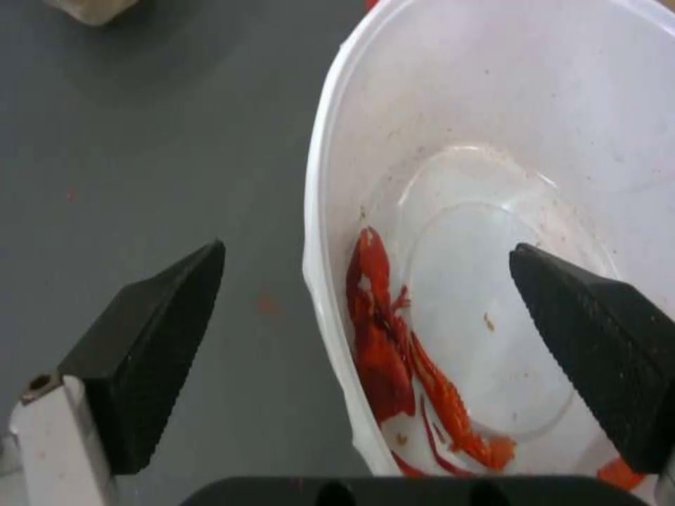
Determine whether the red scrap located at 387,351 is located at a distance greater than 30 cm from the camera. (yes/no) No
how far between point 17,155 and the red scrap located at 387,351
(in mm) About 242 mm
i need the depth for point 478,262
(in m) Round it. About 0.22 m
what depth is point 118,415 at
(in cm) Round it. About 7 cm
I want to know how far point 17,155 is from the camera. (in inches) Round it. About 8 in
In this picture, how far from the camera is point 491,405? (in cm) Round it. About 19 cm
